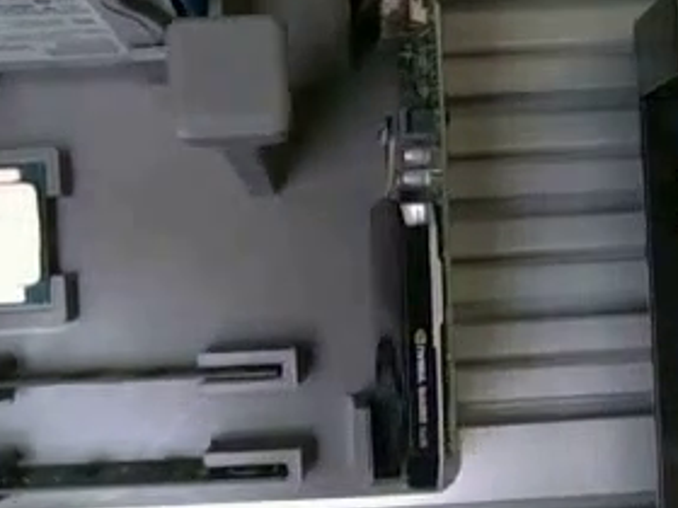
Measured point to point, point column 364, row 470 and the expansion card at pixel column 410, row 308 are 70mm apart.
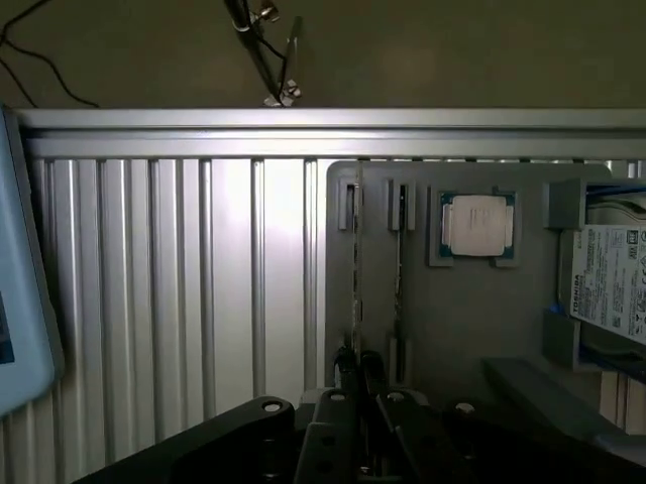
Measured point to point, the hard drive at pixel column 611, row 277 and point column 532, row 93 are 1104mm apart.
